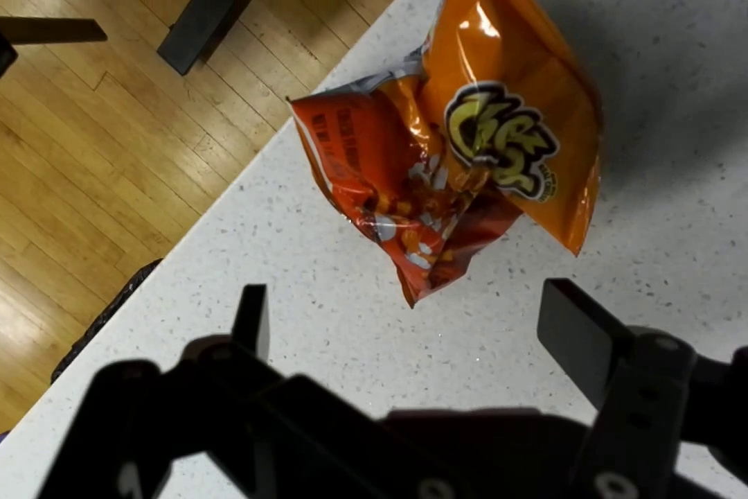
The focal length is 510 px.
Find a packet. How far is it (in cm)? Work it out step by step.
Location: (451, 143)
Edge pixels: (357, 227), (585, 79)
Size in pixels = √((585 − 357)² + (227 − 79)²) = 272 px
Actual size ≈ 9.9 cm
Distance = focal length × actual size / size in pixels = 510 × 9.9 / 272 = 18.6 cm
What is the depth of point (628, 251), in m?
0.232
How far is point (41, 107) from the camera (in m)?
1.217
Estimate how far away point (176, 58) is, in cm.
104.5
